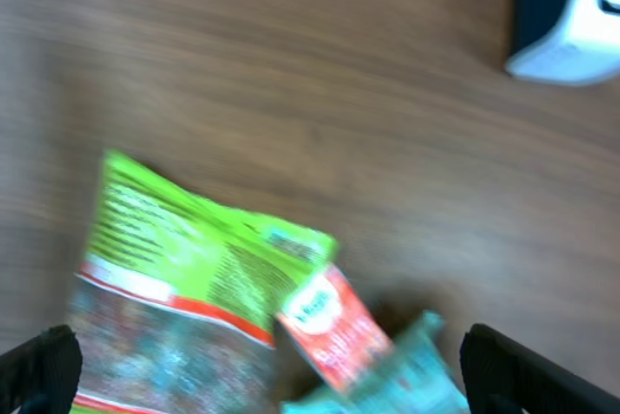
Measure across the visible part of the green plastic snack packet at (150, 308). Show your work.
Actual size ≈ 11.8 cm
Edge pixels: (81, 281), (272, 356)
Size in pixels = √((272 - 81)² + (356 - 281)²) = 205 px
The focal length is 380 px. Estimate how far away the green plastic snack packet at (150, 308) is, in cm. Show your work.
Distance from the camera = focal length × actual size / size in pixels = 380 × 11.8 / 205 = 21.9 cm
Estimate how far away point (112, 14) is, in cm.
23.4
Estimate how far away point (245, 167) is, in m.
0.26
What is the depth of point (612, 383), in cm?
35.4
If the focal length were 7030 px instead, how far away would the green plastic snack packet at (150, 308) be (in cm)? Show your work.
Distance from the camera = focal length × actual size / size in pixels = 7030 × 11.8 / 205 = 404.7 cm
